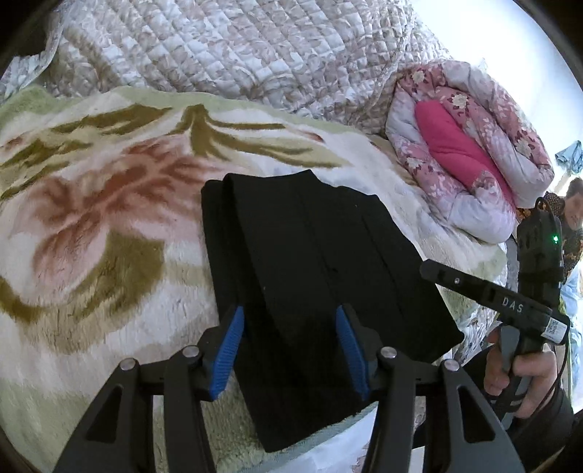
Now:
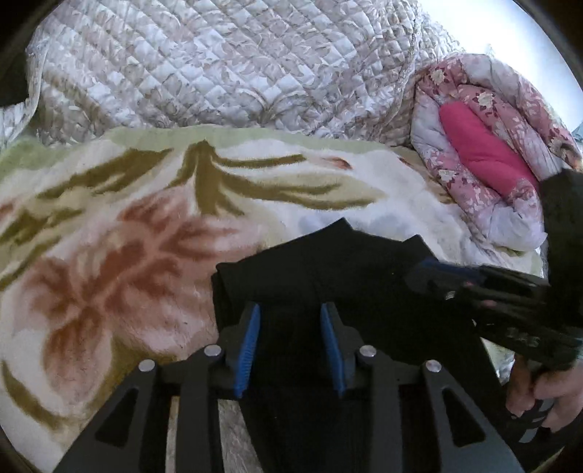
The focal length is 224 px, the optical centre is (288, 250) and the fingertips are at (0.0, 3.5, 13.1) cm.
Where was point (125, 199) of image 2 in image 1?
[128, 140]
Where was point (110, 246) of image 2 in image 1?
[115, 169]
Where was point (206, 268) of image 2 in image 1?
[195, 189]
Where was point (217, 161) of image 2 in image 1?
[210, 122]
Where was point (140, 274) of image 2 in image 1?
[141, 186]
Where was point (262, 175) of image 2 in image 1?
[247, 135]
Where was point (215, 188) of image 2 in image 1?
[206, 140]
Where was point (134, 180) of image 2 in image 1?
[137, 128]
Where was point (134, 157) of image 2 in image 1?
[138, 110]
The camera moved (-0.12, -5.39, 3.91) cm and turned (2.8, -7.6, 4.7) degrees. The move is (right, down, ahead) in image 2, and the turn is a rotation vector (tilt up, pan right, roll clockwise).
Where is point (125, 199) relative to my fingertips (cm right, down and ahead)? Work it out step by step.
In image 1: (128, 140)
Lens distortion: too large to triangulate
Estimated depth ≈ 18.7 cm
Right of the camera ≈ -17.3 cm
Down from the camera ≈ -5.4 cm
From the fingertips = (right, down, depth) - fingertips = (-17.3, -5.4, 18.7) - (0.0, 3.5, 13.1) = (-17.3, -8.9, 5.6) cm
Between the fingers? no
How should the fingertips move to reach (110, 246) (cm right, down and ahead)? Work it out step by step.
In image 1: (115, 169)
Lens distortion: too large to triangulate
Estimated depth ≈ 14.7 cm
Right of the camera ≈ -15.2 cm
Down from the camera ≈ -0.3 cm
From the fingertips = (right, down, depth) - fingertips = (-15.2, -0.3, 14.7) - (0.0, 3.5, 13.1) = (-15.2, -3.8, 1.6) cm
Between the fingers? no
